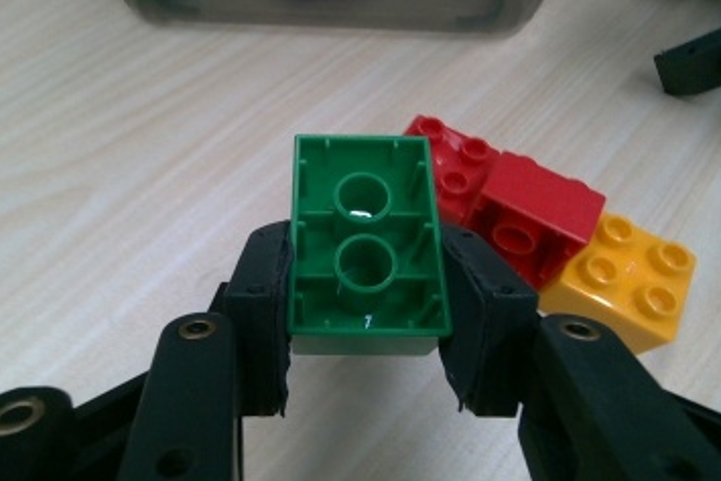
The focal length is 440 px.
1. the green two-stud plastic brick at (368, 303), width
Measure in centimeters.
~3.1 centimeters
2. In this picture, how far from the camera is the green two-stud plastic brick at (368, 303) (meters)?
~0.091 meters
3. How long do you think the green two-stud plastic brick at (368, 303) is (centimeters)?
~5.2 centimeters
